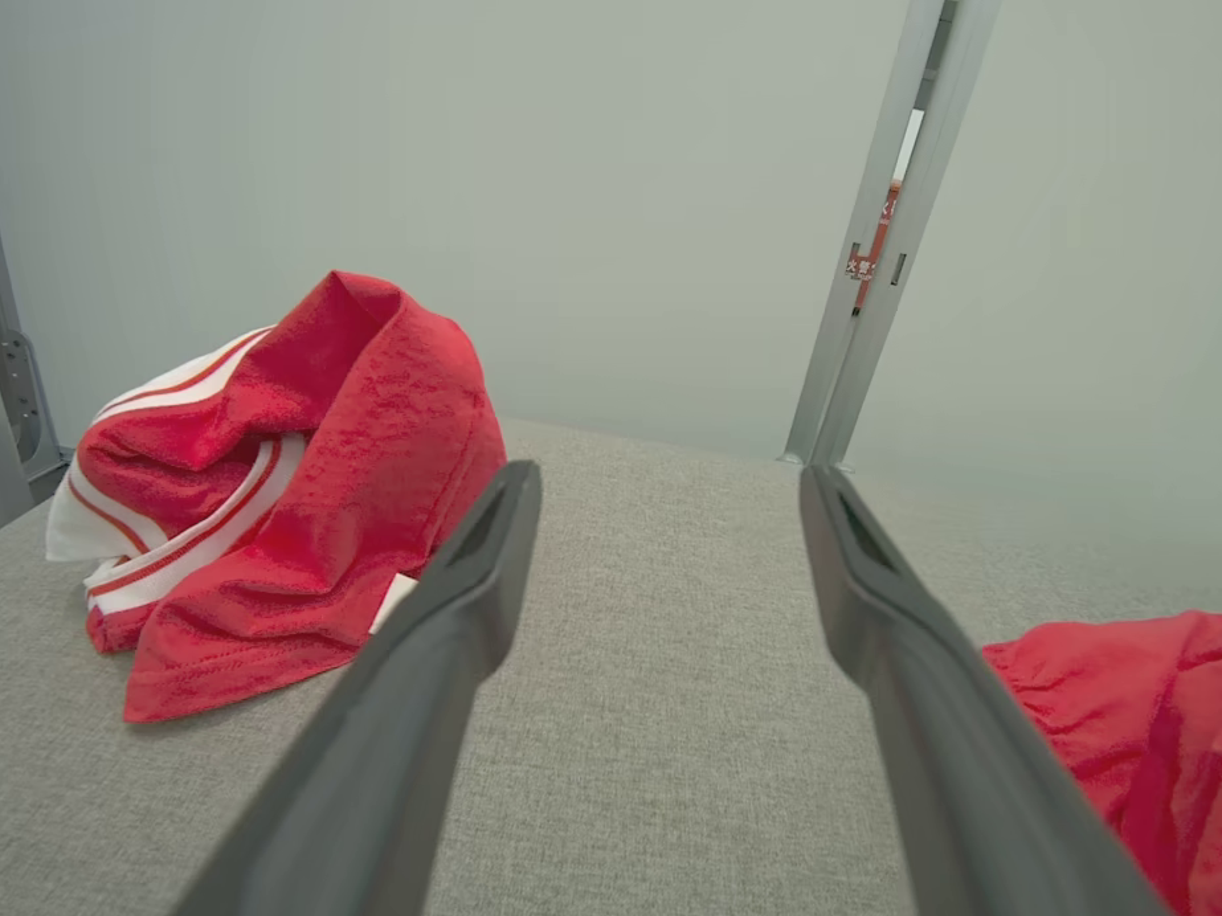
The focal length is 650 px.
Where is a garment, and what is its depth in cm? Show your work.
Location: (281, 474)
Edge pixels: (89, 612), (482, 385)
Size in pixels = √((482 − 89)² + (612 − 385)²) = 454 px
Real size ≈ 16.8 cm
Distance from the camera = focal length × real size / size in pixels = 650 × 16.8 / 454 = 24.1 cm
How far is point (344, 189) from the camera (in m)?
0.689
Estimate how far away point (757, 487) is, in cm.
44.1
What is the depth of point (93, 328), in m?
0.772
